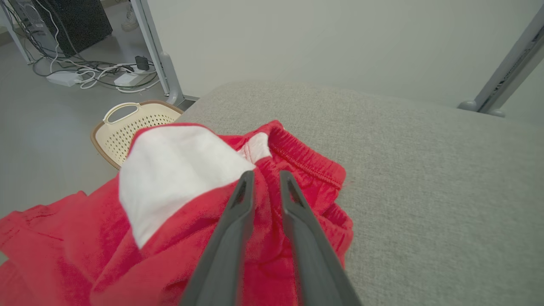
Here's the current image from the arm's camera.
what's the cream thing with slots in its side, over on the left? a basket
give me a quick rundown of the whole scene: A dark two-finger gripper is over a crumpled red and white piece of fabric on a grey speckled surface. A cream slotted basket sits just past the left edge of the surface, with cables and power strips on the floor behind it. A pale wall or panel and metal posts are in the background.
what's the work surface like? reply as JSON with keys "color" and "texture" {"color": "grey", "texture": "speckled, fabric-like"}
Could you estimate how far the cream basket located at x=127, y=123 is from the camera? ~25.5 inches
